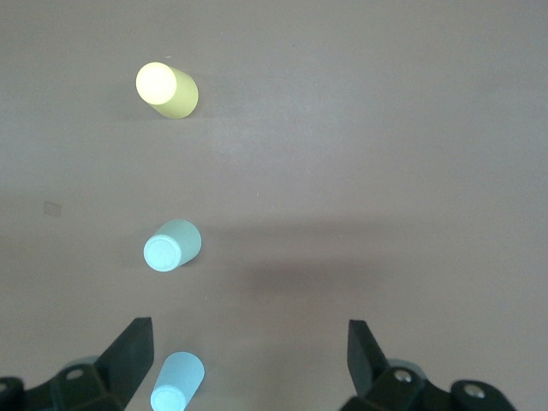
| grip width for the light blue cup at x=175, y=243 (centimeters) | 6.5 |
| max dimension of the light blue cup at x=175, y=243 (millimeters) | 96 |
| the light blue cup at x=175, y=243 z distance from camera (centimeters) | 48.2 |
